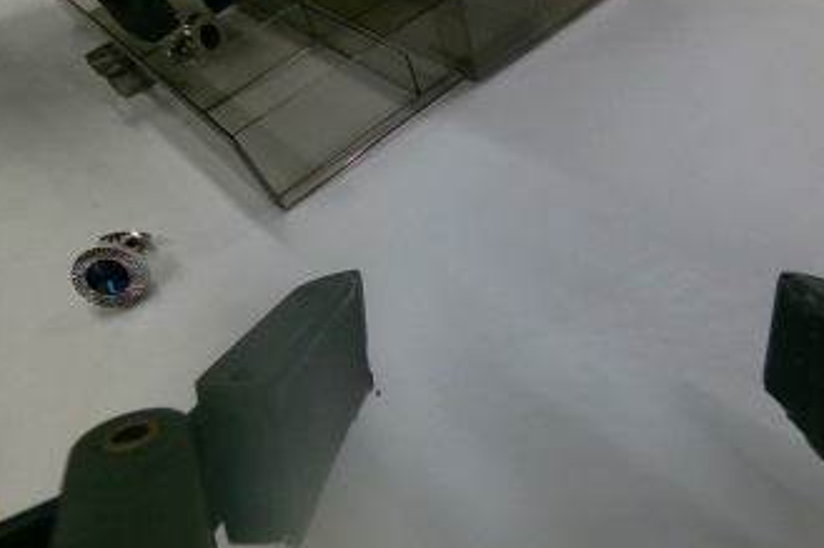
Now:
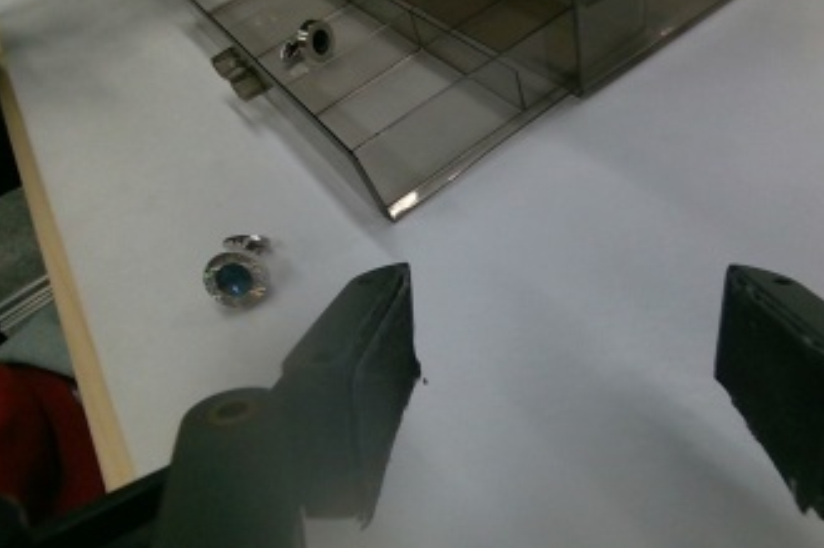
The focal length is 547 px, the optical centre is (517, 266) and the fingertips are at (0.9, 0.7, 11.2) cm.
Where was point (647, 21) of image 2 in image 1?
[538, 7]
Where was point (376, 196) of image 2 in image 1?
[267, 186]
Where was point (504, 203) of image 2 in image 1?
[401, 186]
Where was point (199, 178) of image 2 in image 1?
[73, 179]
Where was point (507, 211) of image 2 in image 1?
[403, 194]
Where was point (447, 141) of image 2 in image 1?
[340, 128]
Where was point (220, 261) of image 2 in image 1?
[90, 257]
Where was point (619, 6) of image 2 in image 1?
out of view
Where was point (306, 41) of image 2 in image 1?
[193, 35]
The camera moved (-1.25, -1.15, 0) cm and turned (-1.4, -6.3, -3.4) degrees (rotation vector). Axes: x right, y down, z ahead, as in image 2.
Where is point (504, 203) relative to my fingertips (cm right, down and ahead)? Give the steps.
Match in image 1: (401, 186)
Lens distortion: small
With the camera's turn undone = (401, 186) rotated by (1.4, 6.3, 3.4) degrees = (468, 169)
Disparity in x = 468 − 504 = -36 px
Pixels from centre = 468 − 517 = -49 px
Depth = (focal length × move right − pixels from centre × move ahead) ÷ disparity = (547 × (-1.25) − (-49) × 0) ÷ (-36) = (-683.75 − 0) ÷ (-36) = -683.75 ÷ (-36) = 19.0 cm
Right of the camera = (x − centre x) × depth ÷ focal length = (504 − 517) × 19.0 ÷ 547 = -0.5 cm
Down from the camera = (y − centre y) × depth ÷ focal length = (203 − 266) × 19.0 ÷ 547 = -2.2 cm
Offset = (right, down, depth) − fingertips = (-0.5, -2.2, 19.0) − (0.9, 0.7, 11.2) = (-1.4, -2.9, 7.8) cm
Would the fingertips close on that exact spot? no
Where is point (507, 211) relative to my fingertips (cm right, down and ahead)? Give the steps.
Match in image 1: (403, 194)
Lens distortion: small
With the camera's turn undone = (403, 194) rotated by (1.4, 6.3, 3.4) degrees = (469, 177)
Disparity in x = 469 − 507 = -38 px
Pixels from centre = 469 − 517 = -48 px
Depth = (focal length × move right − pixels from centre × move ahead) ÷ disparity = (547 × (-1.25) − (-48) × 0) ÷ (-38) = (-683.75 − 0) ÷ (-38) = -683.75 ÷ (-38) = 18.0 cm
Right of the camera = (x − centre x) × depth ÷ focal length = (507 − 517) × 18.0 ÷ 547 = -0.3 cm
Down from the camera = (y − centre y) × depth ÷ focal length = (211 − 266) × 18.0 ÷ 547 = -1.8 cm
Offset = (right, down, depth) − fingertips = (-0.3, -1.8, 18.0) − (0.9, 0.7, 11.2) = (-1.2, -2.5, 6.8) cm
Would the fingertips close on that exact spot? no
